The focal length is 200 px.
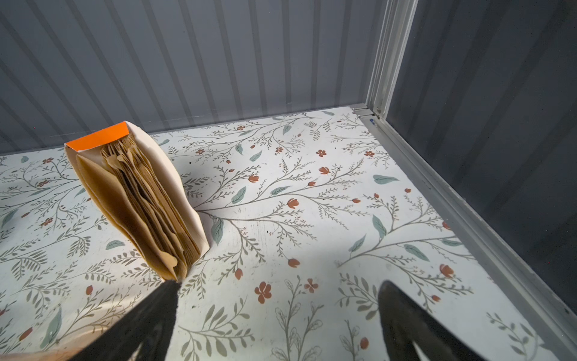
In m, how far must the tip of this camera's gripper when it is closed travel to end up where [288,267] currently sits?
0.12

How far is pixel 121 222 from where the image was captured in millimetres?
170

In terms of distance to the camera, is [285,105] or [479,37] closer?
[479,37]

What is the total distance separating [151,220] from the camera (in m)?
0.19

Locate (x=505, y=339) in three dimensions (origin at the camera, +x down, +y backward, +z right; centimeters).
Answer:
(11.6, -15.4, 17.3)

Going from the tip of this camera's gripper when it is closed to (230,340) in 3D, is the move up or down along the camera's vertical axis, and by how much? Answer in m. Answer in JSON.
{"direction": "down", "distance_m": 0.078}

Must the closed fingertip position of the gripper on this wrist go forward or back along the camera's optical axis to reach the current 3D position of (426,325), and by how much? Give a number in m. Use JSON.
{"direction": "back", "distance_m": 0.026}

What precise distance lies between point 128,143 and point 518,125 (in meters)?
0.41

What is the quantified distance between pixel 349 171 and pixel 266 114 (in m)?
0.26

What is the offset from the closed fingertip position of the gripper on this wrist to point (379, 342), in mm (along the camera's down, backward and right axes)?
(73, -65, 81)

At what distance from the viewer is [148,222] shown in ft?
0.61

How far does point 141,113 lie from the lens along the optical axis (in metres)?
0.44

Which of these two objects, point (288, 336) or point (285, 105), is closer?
point (288, 336)

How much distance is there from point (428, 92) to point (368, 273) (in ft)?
0.99

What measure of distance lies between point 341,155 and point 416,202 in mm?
119

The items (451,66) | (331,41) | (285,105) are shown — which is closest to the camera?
(451,66)

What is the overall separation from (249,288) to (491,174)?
31.3 centimetres

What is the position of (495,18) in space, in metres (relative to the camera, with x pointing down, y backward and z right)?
(-0.164, -0.225, 0.243)

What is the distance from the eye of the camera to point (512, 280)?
190 millimetres

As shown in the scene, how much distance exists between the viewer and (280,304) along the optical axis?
0.605 feet

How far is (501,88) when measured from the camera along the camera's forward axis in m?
0.23

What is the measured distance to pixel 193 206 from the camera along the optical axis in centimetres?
27.6

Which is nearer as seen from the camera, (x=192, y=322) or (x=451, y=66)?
(x=192, y=322)

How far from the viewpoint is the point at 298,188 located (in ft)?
0.92

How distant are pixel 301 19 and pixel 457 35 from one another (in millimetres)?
236

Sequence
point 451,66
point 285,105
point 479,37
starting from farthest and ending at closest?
1. point 285,105
2. point 451,66
3. point 479,37

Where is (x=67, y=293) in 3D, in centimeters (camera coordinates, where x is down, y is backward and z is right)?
(11.3, -20.8, -21.6)
